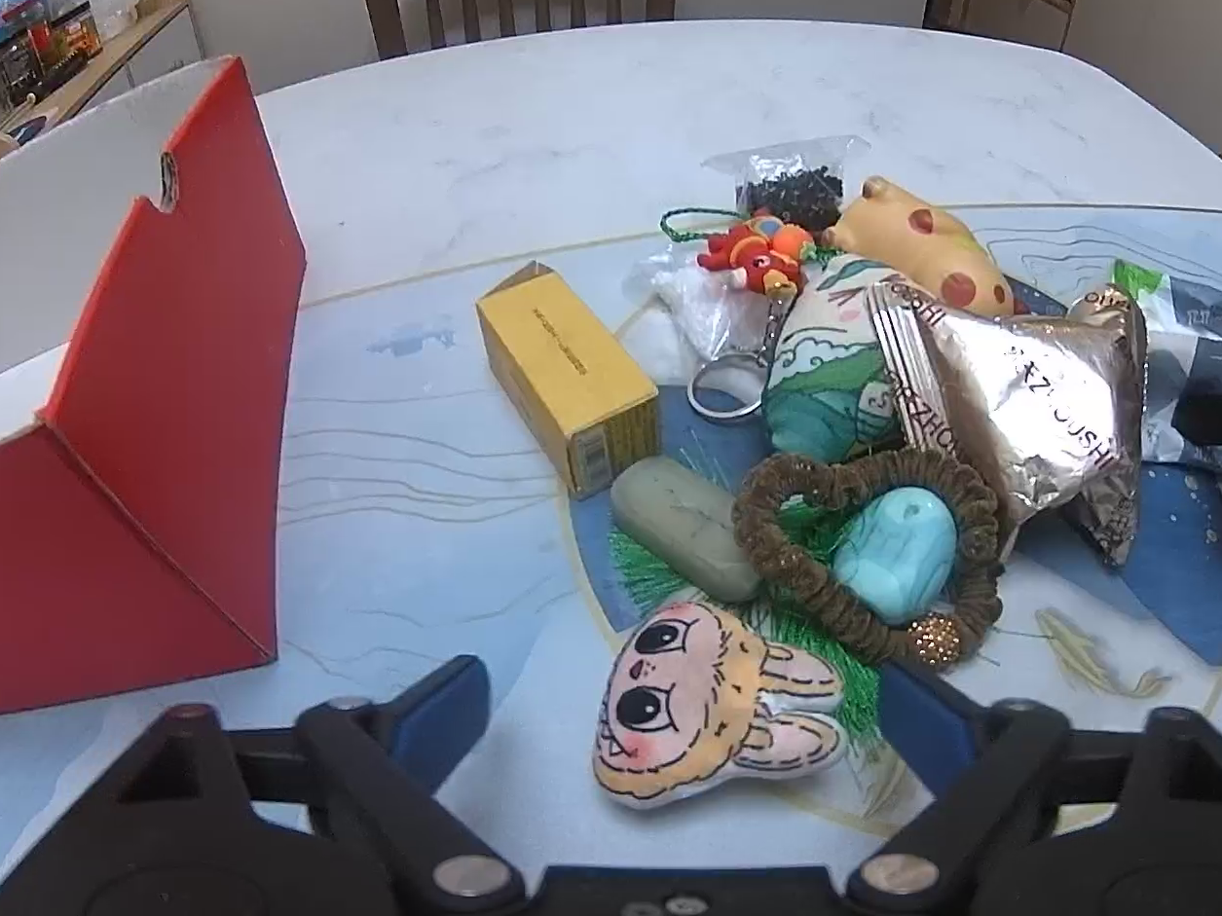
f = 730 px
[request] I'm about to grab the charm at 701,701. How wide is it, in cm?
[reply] 5.4 centimetres
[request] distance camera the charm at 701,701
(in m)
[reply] 0.151 metres
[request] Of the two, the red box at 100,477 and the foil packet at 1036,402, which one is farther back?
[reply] the foil packet
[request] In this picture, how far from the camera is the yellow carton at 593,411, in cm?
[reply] 19.7 centimetres
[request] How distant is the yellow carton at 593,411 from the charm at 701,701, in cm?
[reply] 8.6 centimetres
